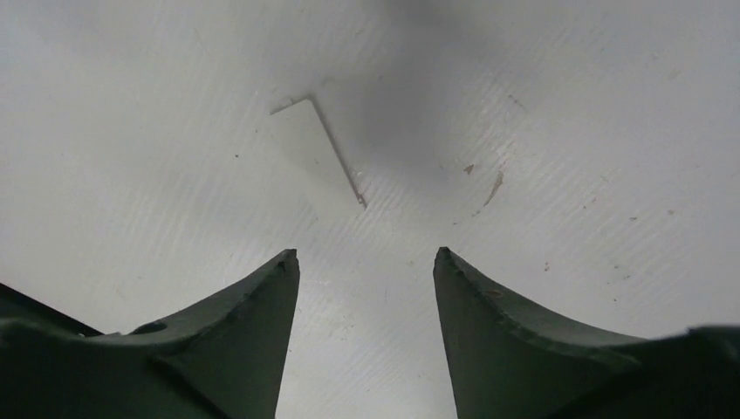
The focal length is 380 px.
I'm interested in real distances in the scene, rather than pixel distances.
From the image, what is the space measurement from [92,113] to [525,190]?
216 mm

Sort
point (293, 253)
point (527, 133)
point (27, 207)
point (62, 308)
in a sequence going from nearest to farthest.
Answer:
point (293, 253) < point (527, 133) < point (27, 207) < point (62, 308)

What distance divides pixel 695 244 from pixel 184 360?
0.228 meters

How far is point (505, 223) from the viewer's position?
18.9 centimetres

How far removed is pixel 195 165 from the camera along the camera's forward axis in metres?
0.193

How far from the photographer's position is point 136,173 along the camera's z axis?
0.199 metres

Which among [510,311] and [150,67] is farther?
[150,67]

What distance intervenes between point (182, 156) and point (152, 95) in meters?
0.031

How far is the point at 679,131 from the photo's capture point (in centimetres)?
15.9

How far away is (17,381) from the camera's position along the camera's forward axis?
35mm

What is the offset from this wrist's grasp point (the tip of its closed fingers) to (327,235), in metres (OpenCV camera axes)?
(-0.019, -0.004, 0.054)

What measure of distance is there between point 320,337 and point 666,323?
199mm

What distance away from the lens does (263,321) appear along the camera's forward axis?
100mm

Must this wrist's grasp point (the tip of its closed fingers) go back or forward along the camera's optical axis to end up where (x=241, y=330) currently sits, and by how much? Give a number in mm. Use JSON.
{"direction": "back", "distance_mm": 66}

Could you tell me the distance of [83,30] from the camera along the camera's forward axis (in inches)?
6.60

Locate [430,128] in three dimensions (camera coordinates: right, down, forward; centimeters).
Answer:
(3.0, -3.7, 17.1)

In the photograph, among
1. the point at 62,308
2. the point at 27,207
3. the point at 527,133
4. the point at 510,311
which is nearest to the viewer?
the point at 510,311

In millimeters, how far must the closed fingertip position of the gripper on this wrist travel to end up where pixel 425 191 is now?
55

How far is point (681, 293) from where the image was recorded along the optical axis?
0.634ft

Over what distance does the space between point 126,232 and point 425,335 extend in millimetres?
187

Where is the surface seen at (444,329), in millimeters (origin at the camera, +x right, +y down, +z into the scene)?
(28, 42, 130)

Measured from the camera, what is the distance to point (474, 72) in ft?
0.520

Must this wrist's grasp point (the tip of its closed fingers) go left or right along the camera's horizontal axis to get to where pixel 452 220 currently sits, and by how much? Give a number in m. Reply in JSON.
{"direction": "right", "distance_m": 0.046}

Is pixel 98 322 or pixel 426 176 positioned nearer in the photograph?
pixel 426 176

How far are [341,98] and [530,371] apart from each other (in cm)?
13.8

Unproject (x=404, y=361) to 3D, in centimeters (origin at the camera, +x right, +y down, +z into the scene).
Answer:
(2.5, 9.8, 23.8)
